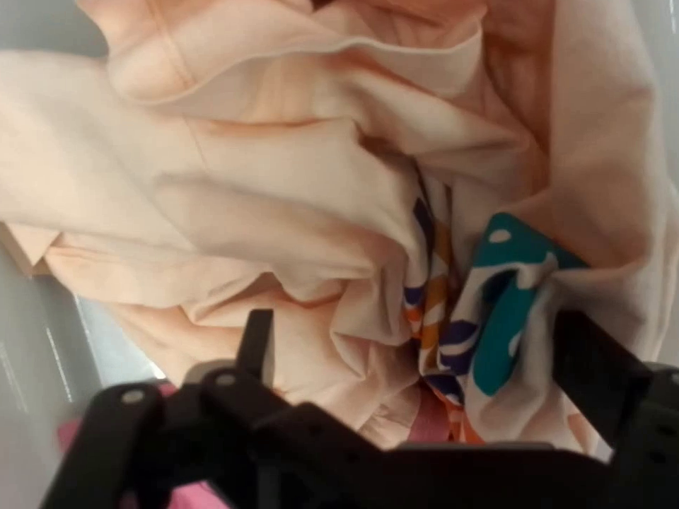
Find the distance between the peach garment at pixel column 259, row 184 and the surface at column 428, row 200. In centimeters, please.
5.3cm.
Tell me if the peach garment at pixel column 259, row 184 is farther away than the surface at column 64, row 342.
No.
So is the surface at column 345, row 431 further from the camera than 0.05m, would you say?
Yes.
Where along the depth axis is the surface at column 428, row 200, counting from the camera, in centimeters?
16.2cm.
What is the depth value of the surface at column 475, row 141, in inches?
5.8in.
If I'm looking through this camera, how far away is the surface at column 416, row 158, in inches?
6.1in.
